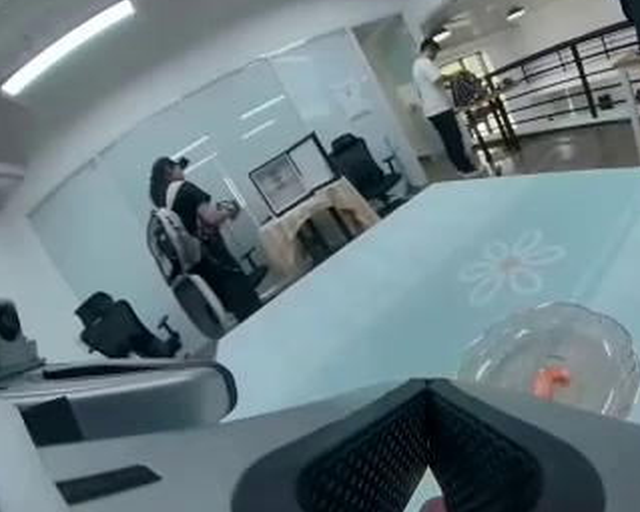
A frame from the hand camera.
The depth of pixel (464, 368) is 0.25 m.
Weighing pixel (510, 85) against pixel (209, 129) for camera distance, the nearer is pixel (510, 85).
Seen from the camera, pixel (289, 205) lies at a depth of 2.81 m.
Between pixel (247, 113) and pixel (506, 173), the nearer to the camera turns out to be pixel (506, 173).
